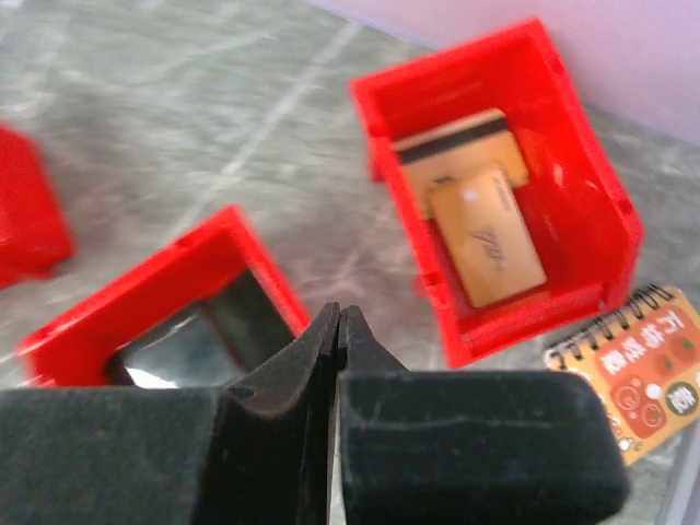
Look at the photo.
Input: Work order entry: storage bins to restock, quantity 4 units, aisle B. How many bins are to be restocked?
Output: The work order lists 4 units to be restocked.
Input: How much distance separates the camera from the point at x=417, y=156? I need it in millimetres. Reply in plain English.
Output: It's 312 mm away.
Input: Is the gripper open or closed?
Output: Closed, or nearly so
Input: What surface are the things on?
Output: They are on a mottled grey surface with pale streaks.
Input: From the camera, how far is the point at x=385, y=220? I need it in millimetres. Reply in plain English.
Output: 315 mm from the camera.
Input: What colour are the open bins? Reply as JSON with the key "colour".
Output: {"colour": "red"}
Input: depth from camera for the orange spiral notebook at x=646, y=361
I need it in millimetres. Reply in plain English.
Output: It's about 284 mm away.
